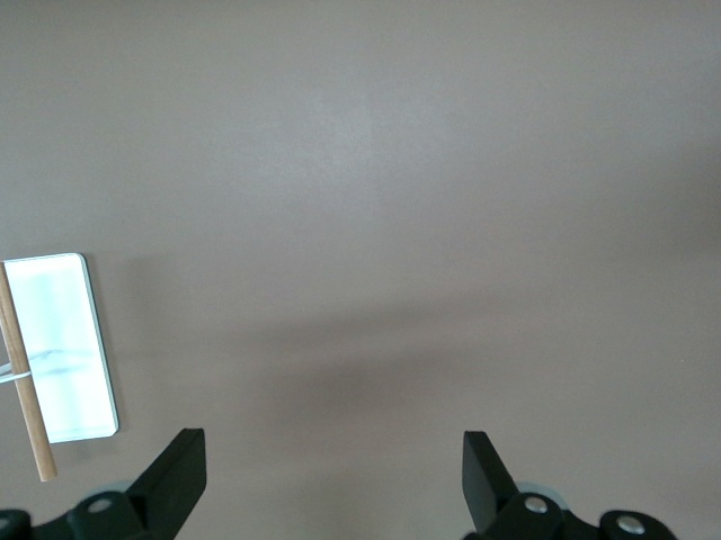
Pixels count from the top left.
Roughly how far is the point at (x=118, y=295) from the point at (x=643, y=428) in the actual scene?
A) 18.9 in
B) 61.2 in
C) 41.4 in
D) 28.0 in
D
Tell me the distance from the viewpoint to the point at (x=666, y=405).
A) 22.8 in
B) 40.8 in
A
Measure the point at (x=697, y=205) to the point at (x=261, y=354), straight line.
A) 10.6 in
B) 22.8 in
B
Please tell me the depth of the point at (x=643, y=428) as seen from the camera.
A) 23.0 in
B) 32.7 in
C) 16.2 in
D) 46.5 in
A
